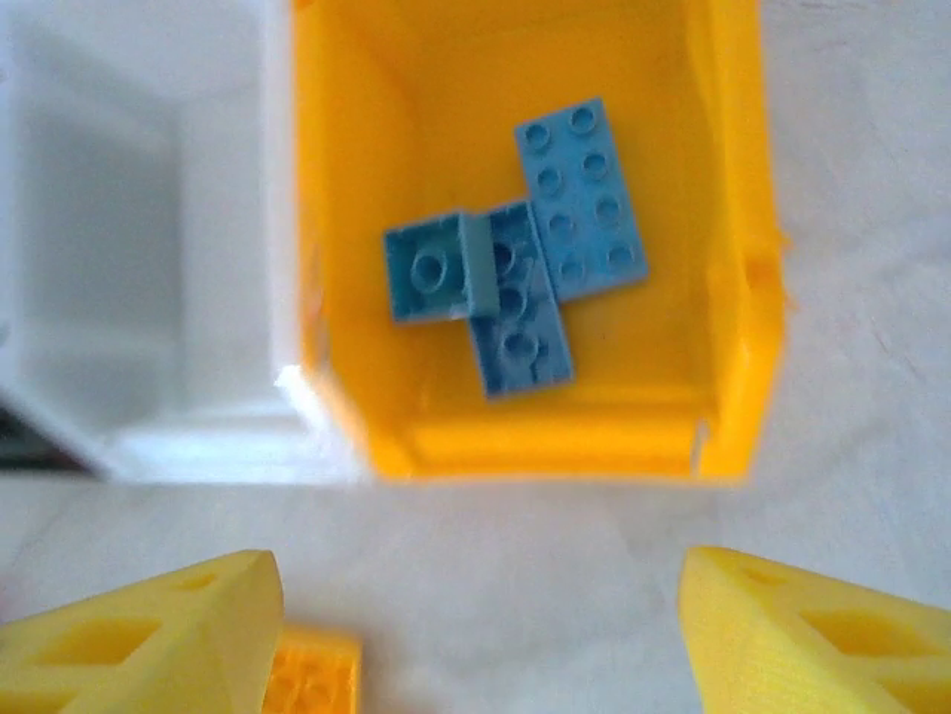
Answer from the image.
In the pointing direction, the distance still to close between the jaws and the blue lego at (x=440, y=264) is 11.8 centimeters.
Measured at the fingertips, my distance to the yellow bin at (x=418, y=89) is 19.6 centimeters.
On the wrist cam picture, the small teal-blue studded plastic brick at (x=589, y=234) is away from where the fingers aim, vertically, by 2.4 centimeters up.
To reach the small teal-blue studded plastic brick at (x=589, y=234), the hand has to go right.
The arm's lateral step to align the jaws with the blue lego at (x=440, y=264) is 1.1 centimeters left.
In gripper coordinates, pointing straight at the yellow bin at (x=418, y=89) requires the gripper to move up.
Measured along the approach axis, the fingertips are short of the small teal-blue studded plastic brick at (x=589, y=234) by 12.6 centimeters.
